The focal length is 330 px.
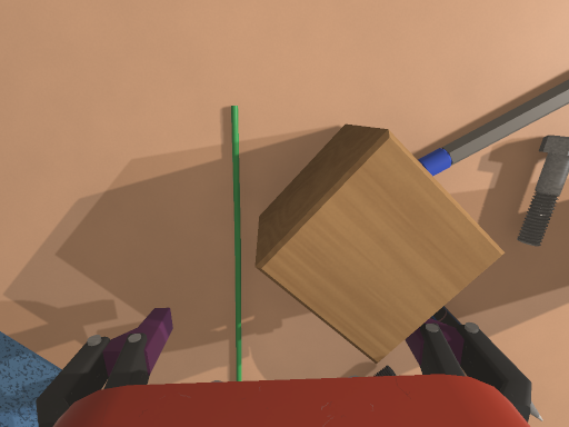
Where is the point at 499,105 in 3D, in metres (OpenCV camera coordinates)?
(0.097, -0.049, 0.148)

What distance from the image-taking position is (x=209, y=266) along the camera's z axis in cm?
16.4

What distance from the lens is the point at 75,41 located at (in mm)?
133

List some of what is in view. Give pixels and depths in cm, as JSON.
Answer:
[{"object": "bolt", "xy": [546, 189], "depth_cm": 14.9}, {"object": "pencil", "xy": [497, 129], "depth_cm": 14.2}, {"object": "block", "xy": [370, 240], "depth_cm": 10.2}]

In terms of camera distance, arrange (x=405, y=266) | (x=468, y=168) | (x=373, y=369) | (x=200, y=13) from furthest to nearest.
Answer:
(x=373, y=369) > (x=468, y=168) > (x=200, y=13) > (x=405, y=266)

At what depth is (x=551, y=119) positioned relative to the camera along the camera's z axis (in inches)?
5.95

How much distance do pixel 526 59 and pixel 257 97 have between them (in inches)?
4.64

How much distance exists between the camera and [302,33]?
0.136 metres

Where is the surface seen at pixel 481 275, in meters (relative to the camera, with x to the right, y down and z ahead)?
(0.103, 0.032, 0.173)

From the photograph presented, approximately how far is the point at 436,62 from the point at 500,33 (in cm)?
2.9

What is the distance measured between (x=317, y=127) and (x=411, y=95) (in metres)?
0.044

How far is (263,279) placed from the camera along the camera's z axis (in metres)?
0.167

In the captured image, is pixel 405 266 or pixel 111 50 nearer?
pixel 405 266

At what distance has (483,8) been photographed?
0.448 ft

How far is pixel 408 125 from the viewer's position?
149mm

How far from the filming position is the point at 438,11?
0.136m

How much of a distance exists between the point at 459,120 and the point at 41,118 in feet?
0.599
